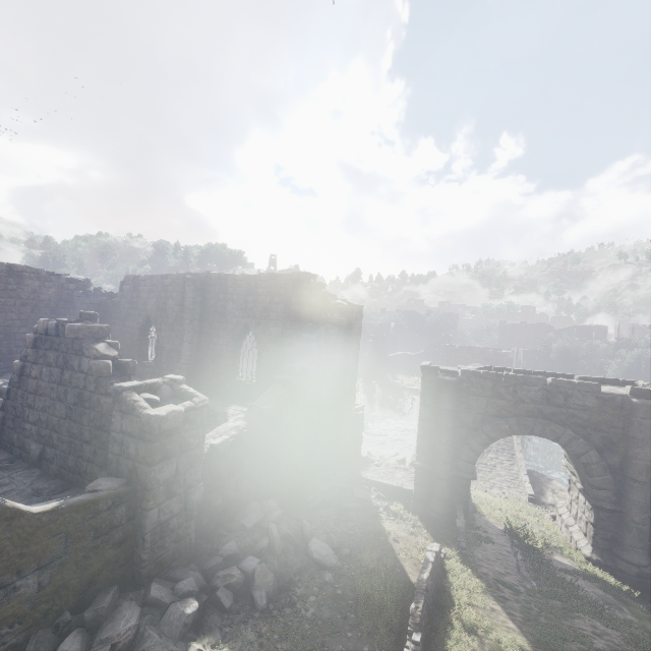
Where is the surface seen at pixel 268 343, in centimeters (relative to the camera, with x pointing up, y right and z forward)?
(-94, -304, 1720)

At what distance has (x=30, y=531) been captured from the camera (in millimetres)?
4879

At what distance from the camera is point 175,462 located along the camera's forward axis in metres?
6.68

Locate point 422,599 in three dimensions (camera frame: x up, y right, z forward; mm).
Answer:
(-5484, 1943, 6512)

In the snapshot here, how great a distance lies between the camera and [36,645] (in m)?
4.93

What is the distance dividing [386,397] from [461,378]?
29.9m

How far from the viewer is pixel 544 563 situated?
30.7ft

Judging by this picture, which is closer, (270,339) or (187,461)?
(187,461)

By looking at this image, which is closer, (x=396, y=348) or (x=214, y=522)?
(x=214, y=522)

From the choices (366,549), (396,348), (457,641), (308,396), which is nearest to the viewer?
(457,641)

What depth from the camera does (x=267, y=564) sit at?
756cm

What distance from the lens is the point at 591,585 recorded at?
8852mm

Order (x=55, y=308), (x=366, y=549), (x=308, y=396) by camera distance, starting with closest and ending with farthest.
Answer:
(x=366, y=549) < (x=308, y=396) < (x=55, y=308)

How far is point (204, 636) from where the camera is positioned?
19.2 ft

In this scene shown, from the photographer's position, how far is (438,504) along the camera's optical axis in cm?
1187

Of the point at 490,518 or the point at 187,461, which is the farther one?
the point at 490,518

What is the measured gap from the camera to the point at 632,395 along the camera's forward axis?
33.4 feet

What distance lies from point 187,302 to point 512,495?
21.2m

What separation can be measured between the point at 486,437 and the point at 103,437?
11634mm

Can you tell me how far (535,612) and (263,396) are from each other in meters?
8.75

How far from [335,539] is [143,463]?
593cm

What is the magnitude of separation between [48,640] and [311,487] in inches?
326

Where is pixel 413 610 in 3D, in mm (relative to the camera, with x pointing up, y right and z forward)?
(-5431, 1675, 6195)
